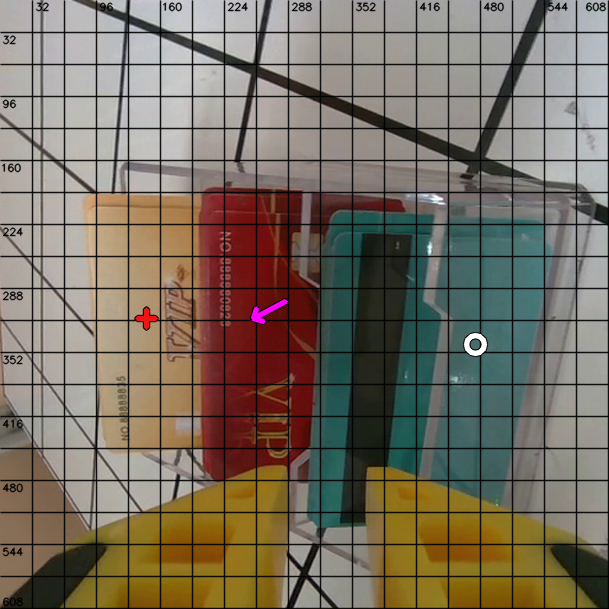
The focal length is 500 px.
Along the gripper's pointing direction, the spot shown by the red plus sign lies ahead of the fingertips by seven centimetres.
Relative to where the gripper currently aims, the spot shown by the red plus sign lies five centimetres left and zero centimetres up.
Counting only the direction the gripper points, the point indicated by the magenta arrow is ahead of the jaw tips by five centimetres.
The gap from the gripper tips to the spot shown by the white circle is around five centimetres.
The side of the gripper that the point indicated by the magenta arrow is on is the left.
